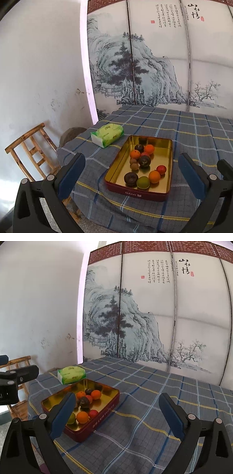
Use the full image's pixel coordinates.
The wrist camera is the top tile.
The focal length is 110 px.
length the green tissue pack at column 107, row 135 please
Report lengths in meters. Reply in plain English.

Tip to tip, the green tissue pack at column 107, row 135 measures about 0.159 meters.

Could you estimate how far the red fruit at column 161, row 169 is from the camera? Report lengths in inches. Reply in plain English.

From the viewpoint of this photo, the red fruit at column 161, row 169 is 12.1 inches away.

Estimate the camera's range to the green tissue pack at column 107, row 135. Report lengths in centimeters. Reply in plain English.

In this image, the depth of the green tissue pack at column 107, row 135 is roughly 46.1 centimeters.

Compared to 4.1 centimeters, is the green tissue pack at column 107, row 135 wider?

Yes

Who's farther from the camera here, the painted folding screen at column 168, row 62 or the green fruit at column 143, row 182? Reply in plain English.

Between the painted folding screen at column 168, row 62 and the green fruit at column 143, row 182, the more distant from the lens is the painted folding screen.

